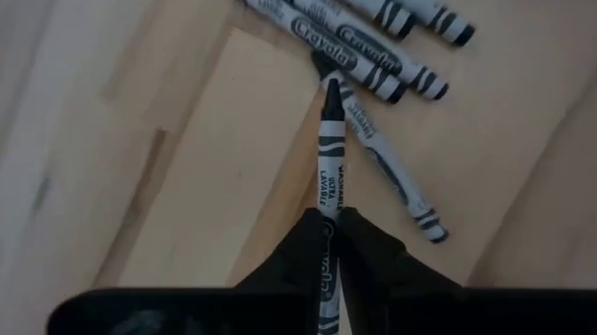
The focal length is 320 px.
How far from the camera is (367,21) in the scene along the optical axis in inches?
4.98

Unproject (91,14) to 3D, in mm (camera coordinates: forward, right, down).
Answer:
(133, -85, -63)

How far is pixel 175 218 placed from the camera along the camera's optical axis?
142 millimetres

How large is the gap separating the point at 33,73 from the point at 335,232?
14.3 centimetres

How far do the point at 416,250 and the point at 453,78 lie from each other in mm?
74

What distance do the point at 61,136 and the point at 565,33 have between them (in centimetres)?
21.3

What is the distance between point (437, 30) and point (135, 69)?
12.3 centimetres

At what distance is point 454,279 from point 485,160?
2.12 inches

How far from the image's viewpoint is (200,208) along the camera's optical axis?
0.460ft

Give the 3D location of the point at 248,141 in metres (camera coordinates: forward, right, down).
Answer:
(0.136, -0.021, -0.011)

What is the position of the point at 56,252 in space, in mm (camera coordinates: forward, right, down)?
(147, -110, 39)

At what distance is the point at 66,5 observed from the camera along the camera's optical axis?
13.3 cm

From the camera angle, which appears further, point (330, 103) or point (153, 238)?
point (153, 238)

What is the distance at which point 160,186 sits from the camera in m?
0.140

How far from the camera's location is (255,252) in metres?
0.141

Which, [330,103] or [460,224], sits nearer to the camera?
[330,103]

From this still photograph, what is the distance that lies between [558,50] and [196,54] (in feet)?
0.478

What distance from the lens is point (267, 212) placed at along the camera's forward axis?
0.139 metres

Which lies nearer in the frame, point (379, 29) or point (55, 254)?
point (379, 29)

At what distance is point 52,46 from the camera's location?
0.136m

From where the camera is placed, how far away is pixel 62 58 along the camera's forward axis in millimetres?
136
